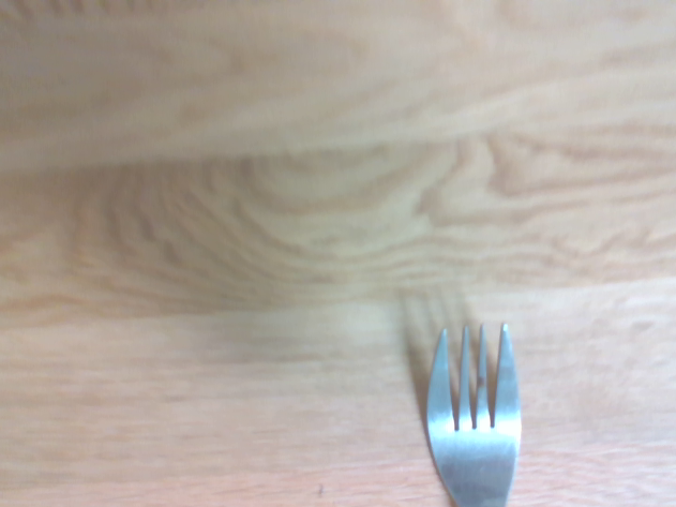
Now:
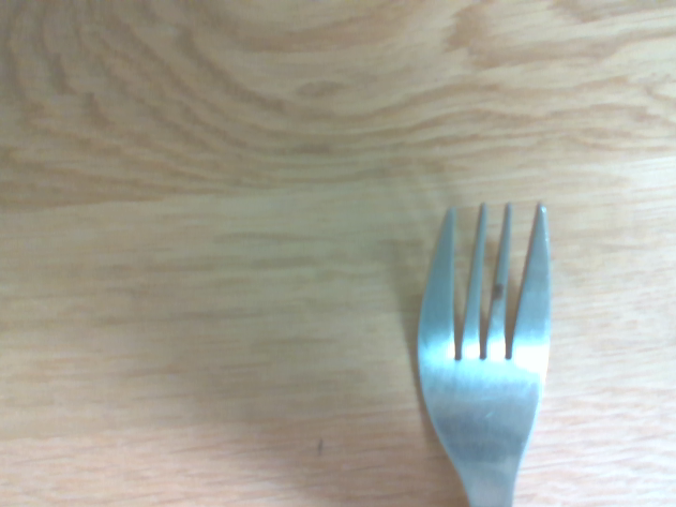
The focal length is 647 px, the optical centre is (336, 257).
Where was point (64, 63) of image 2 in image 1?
[151, 220]
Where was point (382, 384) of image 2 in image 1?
[368, 447]
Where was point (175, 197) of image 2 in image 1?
[224, 312]
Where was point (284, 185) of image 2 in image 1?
[300, 305]
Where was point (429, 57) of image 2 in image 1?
[402, 218]
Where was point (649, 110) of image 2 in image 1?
[555, 258]
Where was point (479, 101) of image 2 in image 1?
[436, 249]
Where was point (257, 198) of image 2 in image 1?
[281, 313]
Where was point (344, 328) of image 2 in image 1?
[341, 406]
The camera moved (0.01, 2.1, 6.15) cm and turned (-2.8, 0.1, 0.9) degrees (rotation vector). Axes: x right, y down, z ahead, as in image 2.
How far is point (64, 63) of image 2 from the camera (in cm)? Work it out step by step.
Match in image 1: (151, 220)
Lens distortion: small
Without the rotation = (151, 220) rotated by (2.8, -0.1, -0.9) degrees = (148, 191)
Disparity in y = 191 - 63 = 128 px
Pixels from centre = 191 - 257 = -66 px
Depth = (focal length * move down - pixels from centre * move ahead) / disparity = (647 * 2.1 - (-66) * 6.15) / 128 = (1358.7 - (-405.9)) / 128 = 1764.6 / 128 = 13.8 cm
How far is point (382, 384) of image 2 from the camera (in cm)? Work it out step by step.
Match in image 1: (368, 447)
Lens distortion: small
Without the rotation = (368, 447) rotated by (2.8, -0.1, -0.9) degrees = (369, 413)
Disparity in y = 413 - 384 = 29 px
Pixels from centre = 413 - 257 = 156 px
Depth = (focal length * move down - pixels from centre * move ahead) / disparity = (647 * 2.1 - 156 * 6.15) / 29 = (1358.7 - 959.4) / 29 = 399.3 / 29 = 13.8 cm
